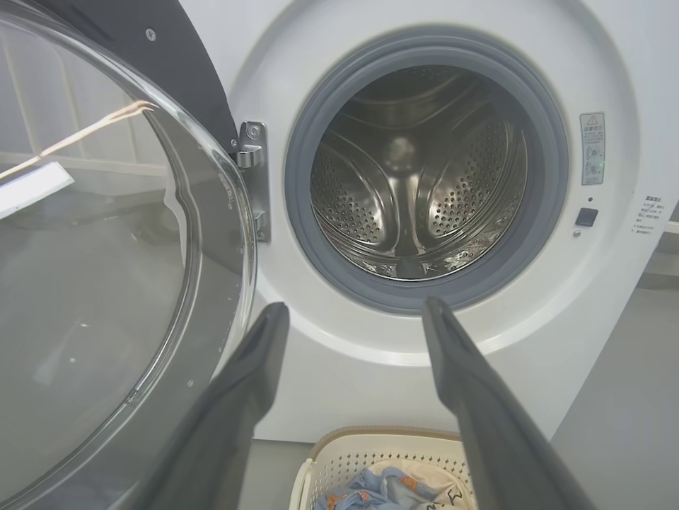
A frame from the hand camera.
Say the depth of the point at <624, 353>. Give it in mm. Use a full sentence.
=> From the lens, the point at <624, 353> is about 872 millimeters away.
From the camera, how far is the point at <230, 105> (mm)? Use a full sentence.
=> The point at <230, 105> appears at a camera distance of 351 millimeters.
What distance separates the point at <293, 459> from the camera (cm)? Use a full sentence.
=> The point at <293, 459> lies at roughly 59.4 centimeters from the camera.
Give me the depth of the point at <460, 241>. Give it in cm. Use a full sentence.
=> From where the picture was taken, the point at <460, 241> is about 45.1 centimeters away.
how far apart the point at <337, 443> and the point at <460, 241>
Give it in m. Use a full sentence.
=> The point at <337, 443> and the point at <460, 241> are 0.324 meters apart.
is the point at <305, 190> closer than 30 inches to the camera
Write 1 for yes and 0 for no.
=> 1
